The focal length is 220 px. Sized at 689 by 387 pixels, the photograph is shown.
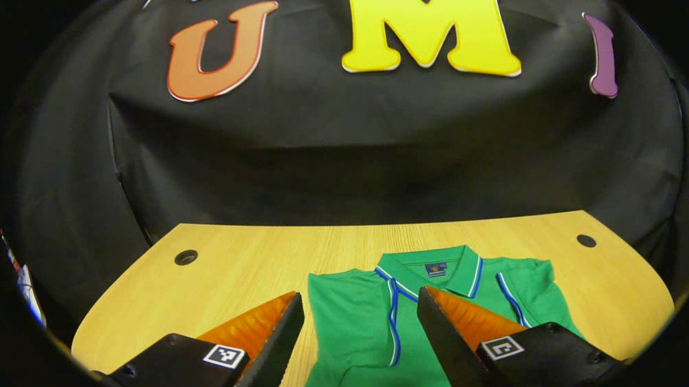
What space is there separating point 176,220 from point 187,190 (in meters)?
0.122

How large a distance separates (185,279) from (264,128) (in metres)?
0.337

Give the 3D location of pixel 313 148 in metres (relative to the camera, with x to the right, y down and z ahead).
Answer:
(-0.056, -0.092, 0.383)

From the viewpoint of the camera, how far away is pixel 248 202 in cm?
43.9

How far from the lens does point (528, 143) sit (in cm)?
34.5

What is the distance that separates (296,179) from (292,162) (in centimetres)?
4.0

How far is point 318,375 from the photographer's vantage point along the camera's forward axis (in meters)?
0.150

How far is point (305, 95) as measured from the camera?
0.341 m

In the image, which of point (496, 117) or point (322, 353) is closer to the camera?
point (322, 353)

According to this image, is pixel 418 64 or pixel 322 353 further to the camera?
pixel 418 64

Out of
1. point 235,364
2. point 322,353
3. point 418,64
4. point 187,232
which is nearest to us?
point 235,364

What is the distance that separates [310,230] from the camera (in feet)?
1.474

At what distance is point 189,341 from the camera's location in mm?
56

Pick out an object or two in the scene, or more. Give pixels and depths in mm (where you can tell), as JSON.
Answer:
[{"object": "table", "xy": [234, 265], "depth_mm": 330}, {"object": "green shirt", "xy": [358, 367]}]

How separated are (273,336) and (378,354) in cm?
16.6

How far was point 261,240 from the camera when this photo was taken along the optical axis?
0.410 m

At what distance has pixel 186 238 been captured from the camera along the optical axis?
415 mm

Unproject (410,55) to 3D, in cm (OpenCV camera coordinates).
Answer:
(11.2, -28.2, 30.4)
